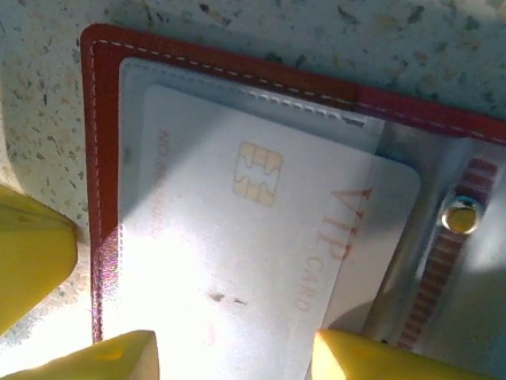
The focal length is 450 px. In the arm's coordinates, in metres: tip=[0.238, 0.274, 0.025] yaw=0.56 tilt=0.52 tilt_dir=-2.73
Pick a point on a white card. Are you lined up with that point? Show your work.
White card: at (250, 286)
Where the gripper would land: (253, 329)
Gap right in the image ≈ 0.000 m
Gap up in the image ≈ 0.011 m
Image right, in the arm's axes = (cos(yaw), sin(yaw)) = (cos(0.56), sin(0.56)) = (0.847, 0.531)
Image up, in the arm's axes = (-sin(yaw), cos(yaw)) = (-0.531, 0.847)
Move = gap right × image right + gap up × image up = 0.000 × (0.847, 0.531) + 0.011 × (-0.531, 0.847) = (-0.006, 0.009) m
New position = tip + move = (0.238, 0.274) + (-0.006, 0.009) = (0.232, 0.283) m
Distance to move = √((-0.006)² + 0.009²) = 0.011 m
Lined up (within 0.02 m)? 0.011 < 0.02, so yes
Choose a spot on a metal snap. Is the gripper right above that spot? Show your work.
Metal snap: at (456, 214)
Where the gripper would land: (253, 329)
Gap right in the image ≈ 0.035 m
Gap up in the image ≈ 0.035 m
Image right, in the arm's axes = (cos(yaw), sin(yaw)) = (cos(0.56), sin(0.56)) = (0.847, 0.531)
Image up, in the arm's axes = (-sin(yaw), cos(yaw)) = (-0.531, 0.847)
Move = gap right × image right + gap up × image up = 0.035 × (0.847, 0.531) + 0.035 × (-0.531, 0.847) = (0.011, 0.048) m
New position = tip + move = (0.238, 0.274) + (0.011, 0.048) = (0.249, 0.322) m
Distance to move = √(0.011² + 0.048²) = 0.049 m
Lined up (within 0.02 m)? 0.049 ≥ 0.02, so no
